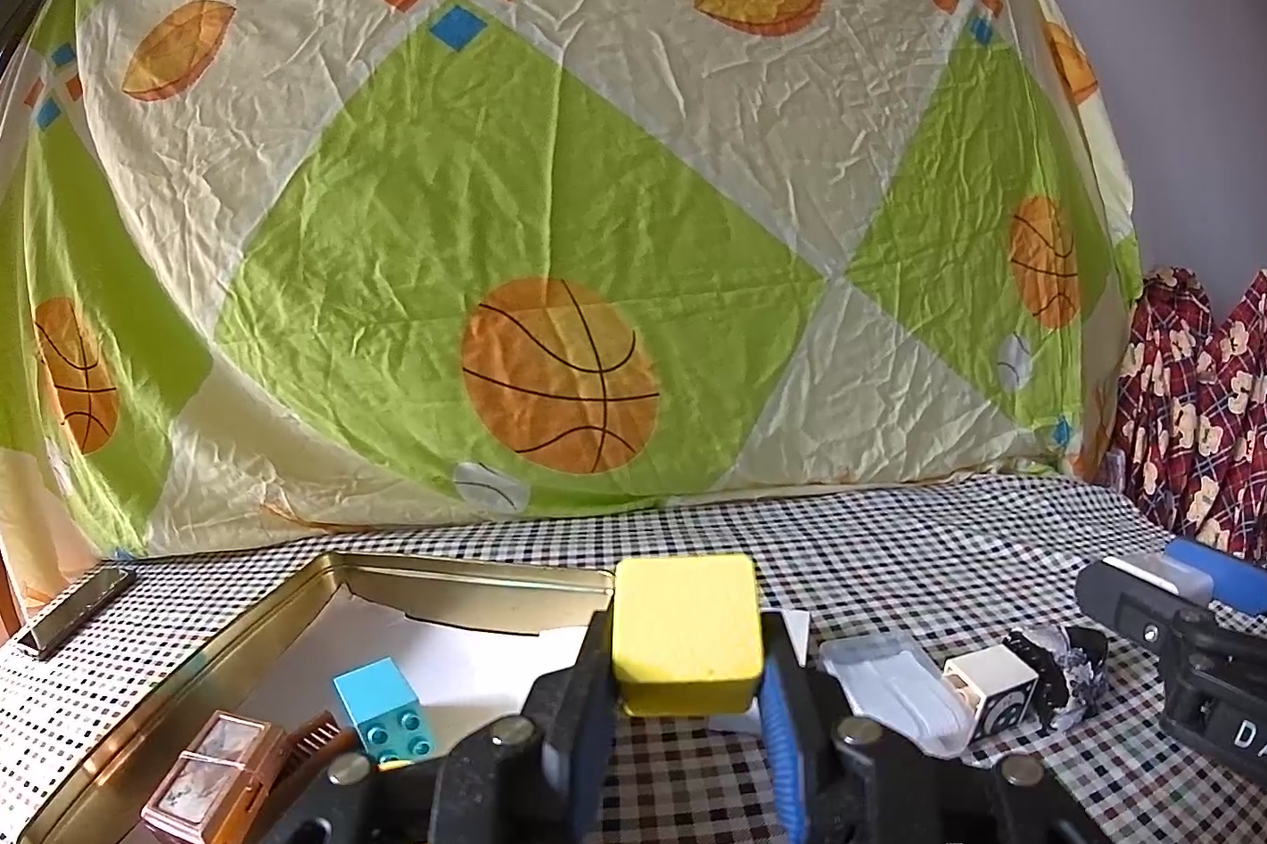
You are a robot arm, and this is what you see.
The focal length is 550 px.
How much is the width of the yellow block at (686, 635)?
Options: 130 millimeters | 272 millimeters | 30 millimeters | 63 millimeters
30 millimeters
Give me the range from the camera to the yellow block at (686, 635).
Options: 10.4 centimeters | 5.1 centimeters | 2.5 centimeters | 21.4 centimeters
10.4 centimeters
